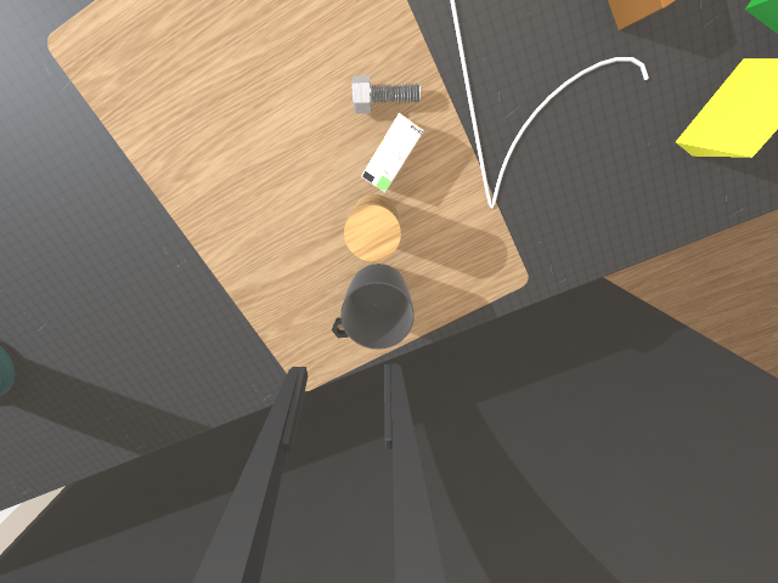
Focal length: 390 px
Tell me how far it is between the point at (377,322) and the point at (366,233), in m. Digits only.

0.123

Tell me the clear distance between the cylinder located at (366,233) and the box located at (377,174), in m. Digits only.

0.007

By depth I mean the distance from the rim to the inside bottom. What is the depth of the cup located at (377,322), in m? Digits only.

0.059

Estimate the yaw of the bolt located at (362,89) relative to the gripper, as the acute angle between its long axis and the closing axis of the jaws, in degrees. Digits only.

0

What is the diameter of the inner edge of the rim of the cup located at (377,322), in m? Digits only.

0.062

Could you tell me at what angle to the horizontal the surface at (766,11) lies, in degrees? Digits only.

90

